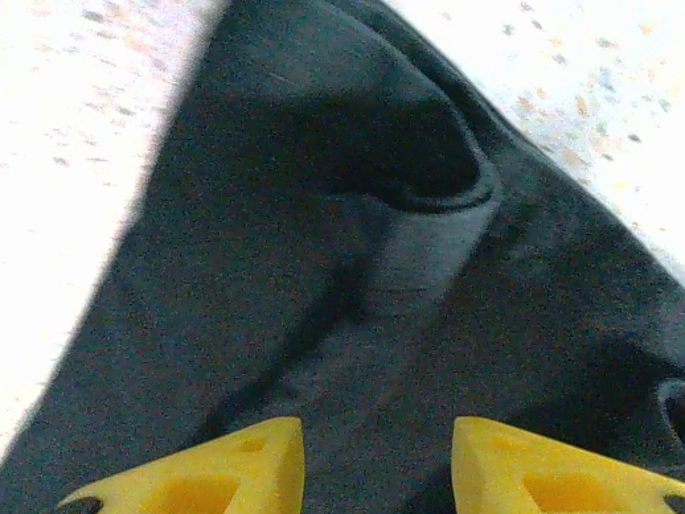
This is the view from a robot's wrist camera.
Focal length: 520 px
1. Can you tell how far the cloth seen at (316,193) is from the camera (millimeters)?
127 mm
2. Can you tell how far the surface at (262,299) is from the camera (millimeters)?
151 mm
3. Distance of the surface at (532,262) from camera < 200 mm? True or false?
True
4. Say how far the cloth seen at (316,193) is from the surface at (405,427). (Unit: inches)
3 in
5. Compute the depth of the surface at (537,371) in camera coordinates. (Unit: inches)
5 in
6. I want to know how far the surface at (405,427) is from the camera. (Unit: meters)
0.15 m
